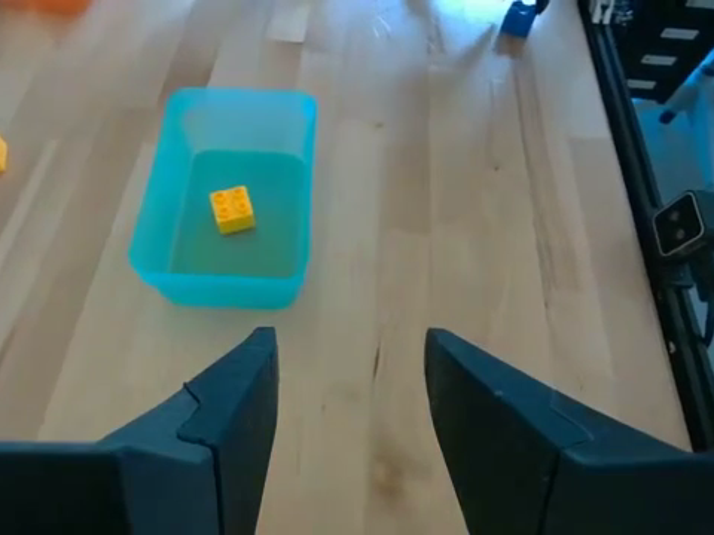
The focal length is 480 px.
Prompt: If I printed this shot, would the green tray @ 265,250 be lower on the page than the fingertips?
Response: No.

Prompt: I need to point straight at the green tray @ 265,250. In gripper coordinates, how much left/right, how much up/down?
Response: The in-plane displacement from the gripper axis to the green tray @ 265,250 amounts to 4.6 centimetres to the left and 7.1 centimetres down.

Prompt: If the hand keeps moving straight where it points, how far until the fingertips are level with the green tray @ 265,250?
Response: Ignoring sideways offset, the green tray @ 265,250 is ahead of the fingertips along the approach axis by 30.8 centimetres.

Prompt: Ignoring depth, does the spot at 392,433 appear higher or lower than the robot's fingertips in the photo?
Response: The spot at 392,433 is lower in the photo.

